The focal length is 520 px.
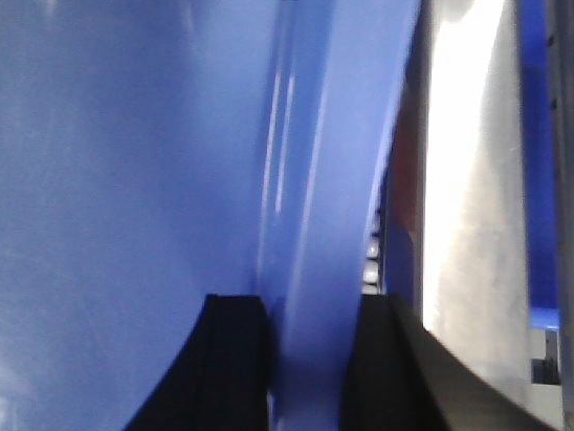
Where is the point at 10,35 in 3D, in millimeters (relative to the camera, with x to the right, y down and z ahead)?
(-99, -65, 186)

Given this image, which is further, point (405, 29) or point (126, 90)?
point (126, 90)

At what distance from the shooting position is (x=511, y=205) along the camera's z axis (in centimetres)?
19.9

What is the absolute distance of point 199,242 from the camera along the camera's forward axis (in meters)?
0.19

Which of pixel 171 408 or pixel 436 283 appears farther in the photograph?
pixel 436 283

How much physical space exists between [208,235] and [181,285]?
0.80 inches

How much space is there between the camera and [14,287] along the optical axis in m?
0.19

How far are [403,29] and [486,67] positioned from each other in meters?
0.14

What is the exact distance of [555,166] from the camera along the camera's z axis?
26.7 centimetres

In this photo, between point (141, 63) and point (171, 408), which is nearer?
point (171, 408)

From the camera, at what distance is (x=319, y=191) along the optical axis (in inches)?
3.55

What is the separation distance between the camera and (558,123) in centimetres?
26.9

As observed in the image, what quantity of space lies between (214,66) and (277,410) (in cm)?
12.9

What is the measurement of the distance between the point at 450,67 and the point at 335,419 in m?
0.16

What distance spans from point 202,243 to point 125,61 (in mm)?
72

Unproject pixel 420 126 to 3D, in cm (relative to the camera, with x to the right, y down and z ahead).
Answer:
(5.3, -3.5, 20.3)

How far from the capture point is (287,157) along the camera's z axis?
0.13m

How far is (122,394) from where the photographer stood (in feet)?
0.64

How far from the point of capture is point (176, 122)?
7.42 inches

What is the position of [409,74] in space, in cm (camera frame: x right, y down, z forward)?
(5.1, -5.9, 21.3)

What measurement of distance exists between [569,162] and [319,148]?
0.22m
